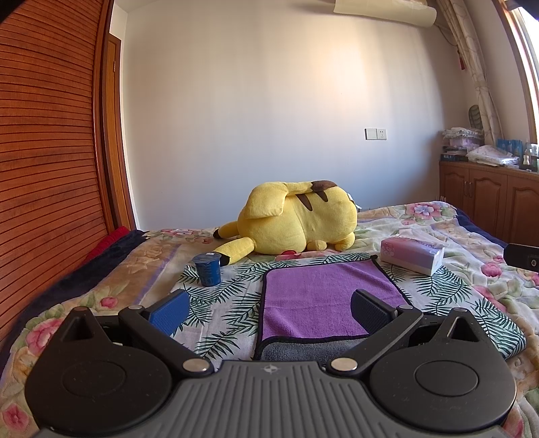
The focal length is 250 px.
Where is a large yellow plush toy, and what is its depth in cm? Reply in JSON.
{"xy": [283, 216], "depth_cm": 71.8}
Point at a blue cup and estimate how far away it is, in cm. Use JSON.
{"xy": [208, 268], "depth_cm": 53.2}
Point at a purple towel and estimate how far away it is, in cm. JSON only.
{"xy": [306, 300], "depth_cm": 45.5}
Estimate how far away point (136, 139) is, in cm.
158.8
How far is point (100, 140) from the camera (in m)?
0.707
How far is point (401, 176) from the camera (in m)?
1.647
